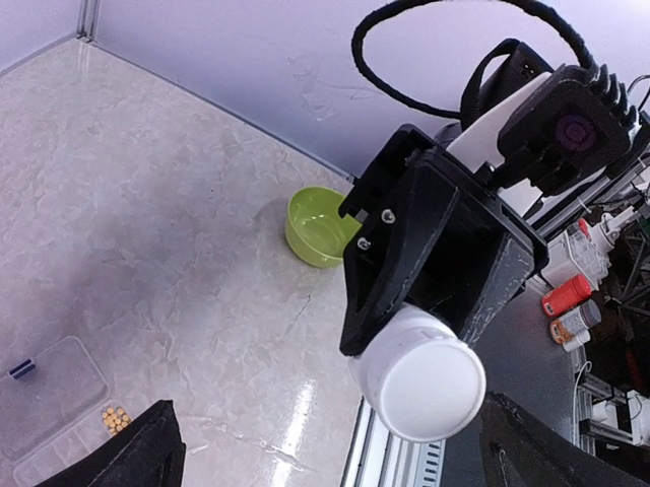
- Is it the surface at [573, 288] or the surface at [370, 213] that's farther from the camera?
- the surface at [573, 288]
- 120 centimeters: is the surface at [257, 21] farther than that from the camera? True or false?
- false
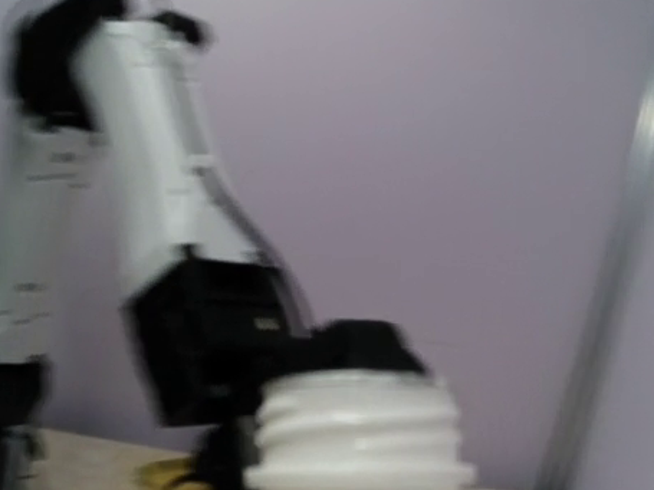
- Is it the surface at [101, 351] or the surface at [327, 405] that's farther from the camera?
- the surface at [101, 351]
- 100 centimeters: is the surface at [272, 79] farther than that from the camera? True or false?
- false
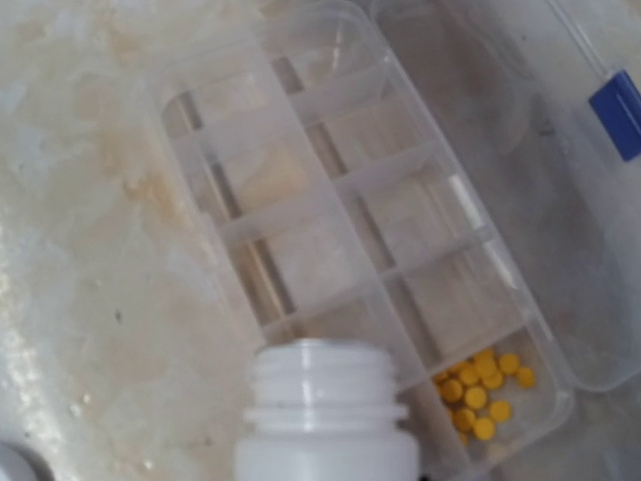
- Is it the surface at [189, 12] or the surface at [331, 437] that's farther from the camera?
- the surface at [189, 12]
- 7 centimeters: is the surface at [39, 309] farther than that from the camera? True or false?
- true
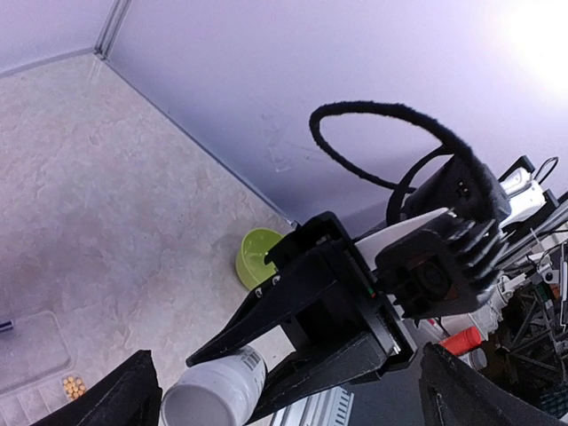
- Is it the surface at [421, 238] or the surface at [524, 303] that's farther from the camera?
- the surface at [524, 303]
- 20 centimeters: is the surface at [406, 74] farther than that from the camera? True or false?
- true
